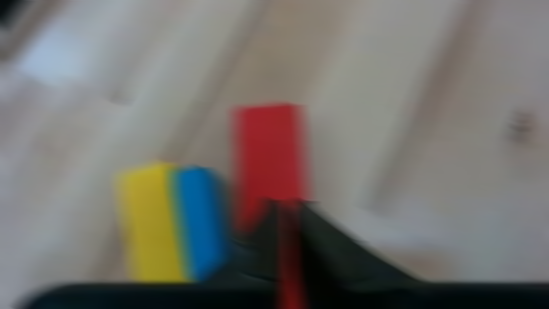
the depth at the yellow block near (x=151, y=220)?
13.6 cm.

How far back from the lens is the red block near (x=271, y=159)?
14.4 cm.

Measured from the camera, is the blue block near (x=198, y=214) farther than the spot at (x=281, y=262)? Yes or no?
Yes.

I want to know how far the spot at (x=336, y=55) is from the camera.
17.1 cm.

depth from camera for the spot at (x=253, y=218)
13.8 cm.

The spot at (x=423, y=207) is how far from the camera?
15.0 cm.

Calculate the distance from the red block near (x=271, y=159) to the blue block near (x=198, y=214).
3.9 cm.

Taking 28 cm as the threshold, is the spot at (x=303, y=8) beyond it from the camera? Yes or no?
No.

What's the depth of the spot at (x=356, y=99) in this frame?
16.5 cm.

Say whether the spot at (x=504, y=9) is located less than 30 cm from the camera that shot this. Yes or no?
Yes.

